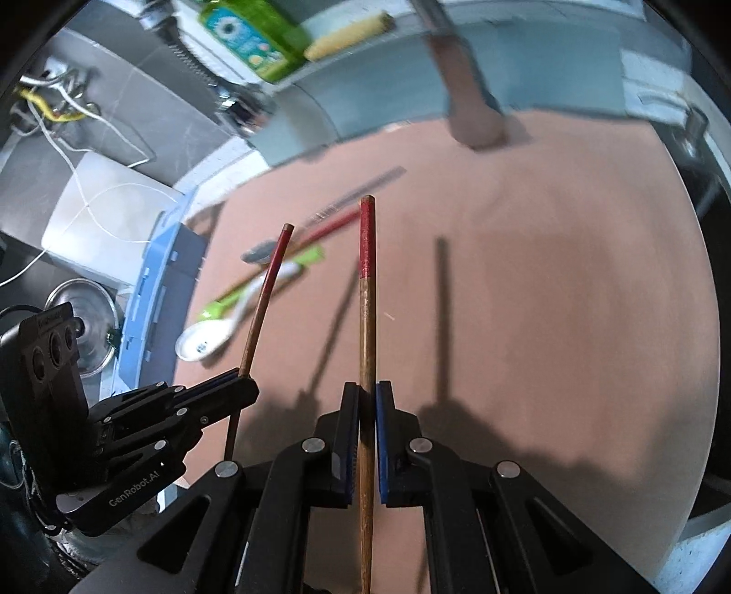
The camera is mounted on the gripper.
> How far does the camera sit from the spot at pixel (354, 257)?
around 20.4 centimetres
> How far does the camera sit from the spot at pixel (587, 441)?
around 10.0 centimetres
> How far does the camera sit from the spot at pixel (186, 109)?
around 33.6 centimetres
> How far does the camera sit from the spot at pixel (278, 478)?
around 6.0 centimetres
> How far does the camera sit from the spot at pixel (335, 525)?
around 15.0 centimetres
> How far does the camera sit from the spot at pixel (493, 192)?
around 16.2 centimetres
